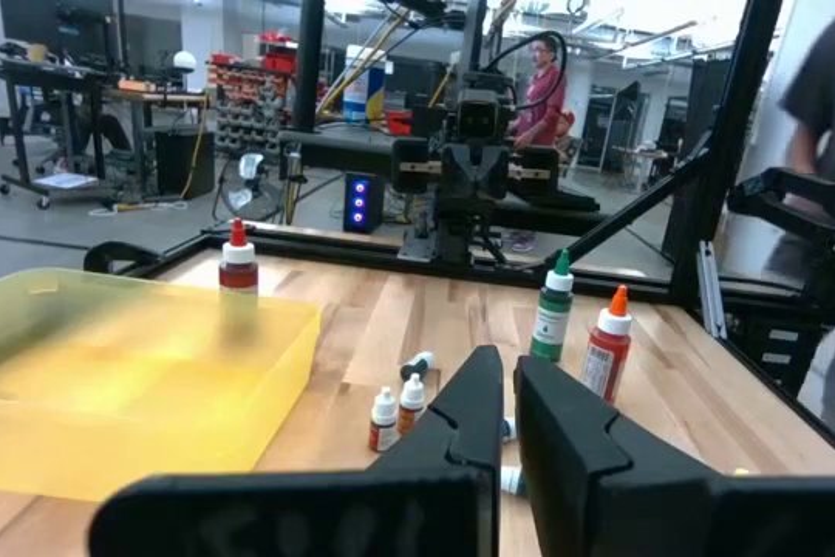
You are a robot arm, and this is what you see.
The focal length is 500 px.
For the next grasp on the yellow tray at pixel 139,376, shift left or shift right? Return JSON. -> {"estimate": "left"}
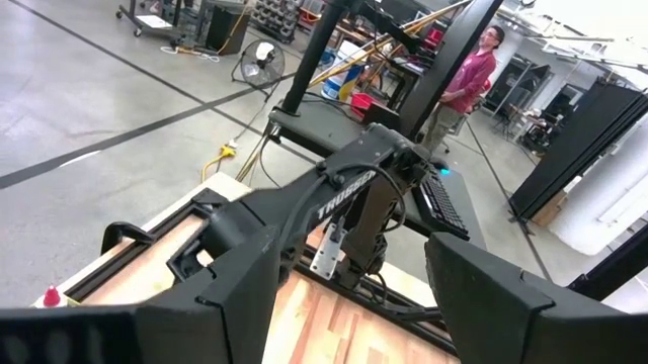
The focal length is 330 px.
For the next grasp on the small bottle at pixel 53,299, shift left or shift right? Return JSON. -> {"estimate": "left"}
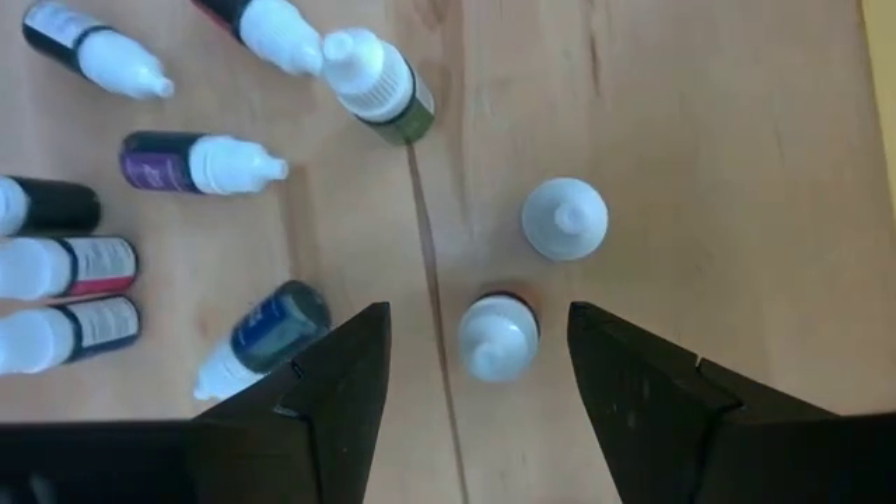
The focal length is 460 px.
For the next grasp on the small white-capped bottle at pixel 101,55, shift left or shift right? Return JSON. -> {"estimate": "left"}
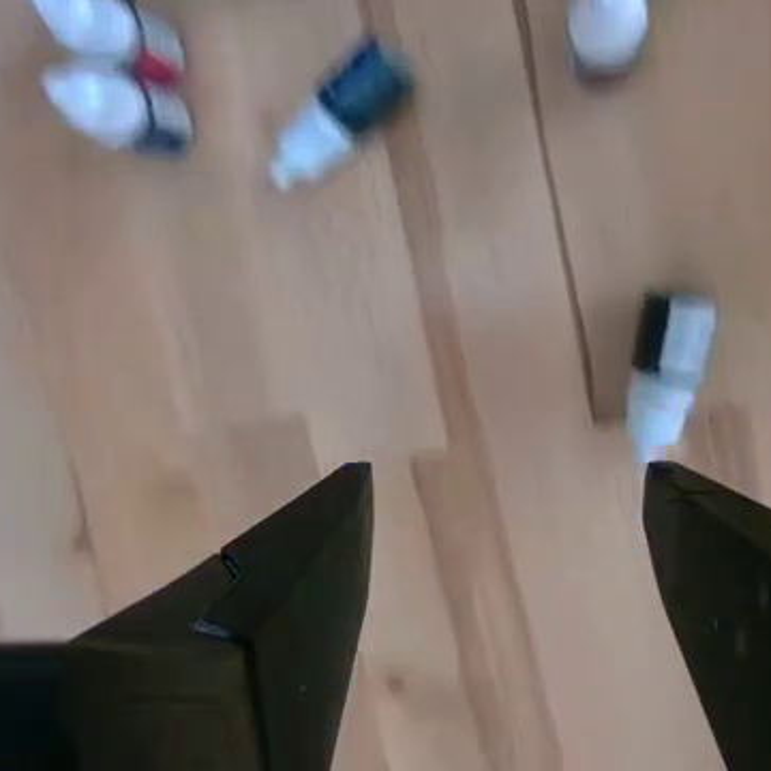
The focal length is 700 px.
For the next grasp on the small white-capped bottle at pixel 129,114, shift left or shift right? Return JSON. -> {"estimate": "left"}
